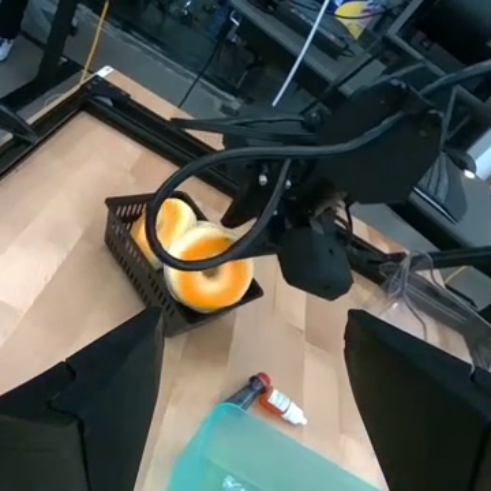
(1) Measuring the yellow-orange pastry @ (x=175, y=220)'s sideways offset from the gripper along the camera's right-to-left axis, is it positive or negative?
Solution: Positive
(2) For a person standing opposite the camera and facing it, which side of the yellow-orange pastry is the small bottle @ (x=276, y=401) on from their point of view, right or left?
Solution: Left
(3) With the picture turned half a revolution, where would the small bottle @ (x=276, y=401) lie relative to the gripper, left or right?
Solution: Left
